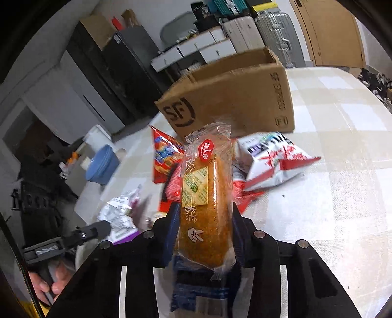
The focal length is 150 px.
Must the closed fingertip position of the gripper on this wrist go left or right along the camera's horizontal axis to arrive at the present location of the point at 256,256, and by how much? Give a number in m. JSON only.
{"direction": "right", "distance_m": 0.028}

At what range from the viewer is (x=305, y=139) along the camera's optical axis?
0.18 meters

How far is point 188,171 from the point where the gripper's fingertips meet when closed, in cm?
3.8

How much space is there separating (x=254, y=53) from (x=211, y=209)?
314 mm

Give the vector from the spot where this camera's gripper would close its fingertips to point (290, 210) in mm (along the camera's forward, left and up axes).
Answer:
(6, -92, -6)

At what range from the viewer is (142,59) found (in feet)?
5.06

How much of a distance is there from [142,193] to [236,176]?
0.20 metres

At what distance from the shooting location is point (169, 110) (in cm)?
23.2

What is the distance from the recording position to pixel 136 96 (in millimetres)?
2109

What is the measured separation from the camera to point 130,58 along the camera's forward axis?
148.3cm

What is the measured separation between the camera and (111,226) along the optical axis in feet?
0.57

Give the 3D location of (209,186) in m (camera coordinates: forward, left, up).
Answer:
(0.113, -0.005, -0.013)

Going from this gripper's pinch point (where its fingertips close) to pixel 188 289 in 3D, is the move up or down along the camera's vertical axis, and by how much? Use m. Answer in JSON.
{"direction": "down", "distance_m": 0.073}

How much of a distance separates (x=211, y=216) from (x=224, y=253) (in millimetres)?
32

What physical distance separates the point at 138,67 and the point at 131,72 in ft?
0.63

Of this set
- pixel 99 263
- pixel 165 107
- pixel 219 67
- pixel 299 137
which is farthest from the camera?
pixel 219 67

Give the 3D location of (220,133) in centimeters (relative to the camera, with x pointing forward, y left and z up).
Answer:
(14.0, -1.7, 3.4)

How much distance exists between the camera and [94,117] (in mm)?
2752

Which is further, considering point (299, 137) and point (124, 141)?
point (124, 141)

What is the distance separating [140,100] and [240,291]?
264.7 cm

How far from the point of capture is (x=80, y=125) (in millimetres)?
2533

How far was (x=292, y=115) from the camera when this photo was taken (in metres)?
0.17

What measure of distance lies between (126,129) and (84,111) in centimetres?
137.6

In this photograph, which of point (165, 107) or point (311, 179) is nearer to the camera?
point (311, 179)

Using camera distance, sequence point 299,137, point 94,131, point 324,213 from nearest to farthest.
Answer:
point 324,213
point 299,137
point 94,131

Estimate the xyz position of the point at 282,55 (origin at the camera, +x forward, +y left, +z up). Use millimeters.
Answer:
(1009, -804, 1135)
